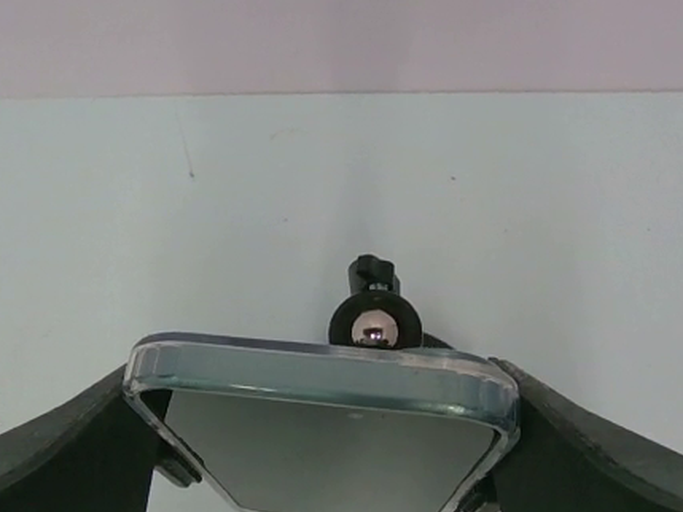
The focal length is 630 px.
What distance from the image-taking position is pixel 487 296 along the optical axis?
369 mm

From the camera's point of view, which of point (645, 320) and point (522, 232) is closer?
point (645, 320)

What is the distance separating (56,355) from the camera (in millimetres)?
363

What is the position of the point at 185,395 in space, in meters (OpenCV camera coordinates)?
(-0.027, 0.024, 0.105)

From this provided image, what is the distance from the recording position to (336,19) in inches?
14.44

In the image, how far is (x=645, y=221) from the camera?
386mm

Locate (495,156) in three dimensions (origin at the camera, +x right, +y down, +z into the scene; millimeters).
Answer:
(100, -64, 413)

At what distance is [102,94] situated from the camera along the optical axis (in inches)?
16.83

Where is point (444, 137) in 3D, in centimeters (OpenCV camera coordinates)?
(6.8, -7.8, 42.1)

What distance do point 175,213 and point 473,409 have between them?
13.12 inches

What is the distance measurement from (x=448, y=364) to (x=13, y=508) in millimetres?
68

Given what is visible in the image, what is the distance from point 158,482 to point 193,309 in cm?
29.2

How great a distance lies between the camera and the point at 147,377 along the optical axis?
0.10m

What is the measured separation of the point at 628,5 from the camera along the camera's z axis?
353 millimetres

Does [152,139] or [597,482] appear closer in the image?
[597,482]

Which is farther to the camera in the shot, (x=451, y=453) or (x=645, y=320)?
(x=645, y=320)

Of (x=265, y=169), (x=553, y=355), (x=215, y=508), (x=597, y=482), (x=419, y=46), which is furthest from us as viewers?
(x=265, y=169)

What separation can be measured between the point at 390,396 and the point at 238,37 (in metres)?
0.32

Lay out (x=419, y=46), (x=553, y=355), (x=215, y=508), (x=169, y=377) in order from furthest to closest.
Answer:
(x=419, y=46) > (x=553, y=355) > (x=215, y=508) > (x=169, y=377)

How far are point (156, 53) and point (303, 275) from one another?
164mm

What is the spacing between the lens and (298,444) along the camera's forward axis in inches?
4.90

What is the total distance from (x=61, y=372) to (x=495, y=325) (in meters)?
0.26

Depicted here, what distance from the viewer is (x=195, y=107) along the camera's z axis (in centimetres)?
44.3
